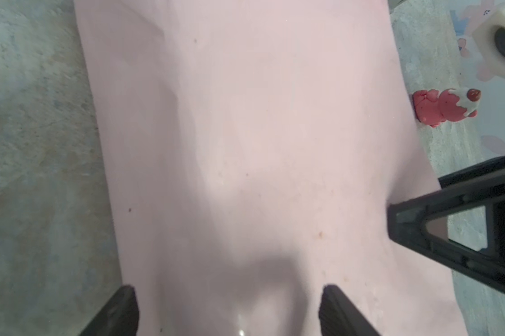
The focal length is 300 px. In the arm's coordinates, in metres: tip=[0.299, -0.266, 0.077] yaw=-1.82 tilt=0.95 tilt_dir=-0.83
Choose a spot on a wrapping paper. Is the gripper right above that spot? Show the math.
Wrapping paper: pixel (252, 85)
Spot straight below the gripper: (233, 296)
Gap right in the image ~ -0.006 m (measured in the arm's xy plane; from this camera angle, the point appears right of the landing spot)
Gap up in the image ~ 0.060 m
Image right, in the arm's axes = (cos(yaw), sin(yaw)) = (cos(-1.82), sin(-1.82)) = (-0.247, -0.969)
Image up, in the arm's axes = (-sin(yaw), cos(yaw)) = (0.969, -0.247)
Move = gap right * image right + gap up * image up = -0.006 * (-0.247, -0.969) + 0.060 * (0.969, -0.247) = (0.060, -0.009) m
Target = tip + move = (0.299, -0.266) + (0.060, -0.009) = (0.359, -0.275) m
Distance to move = sqrt(0.060**2 + (-0.009)**2) = 0.061 m
Lined up (within 0.02 m)? 0.061 >= 0.02, so no
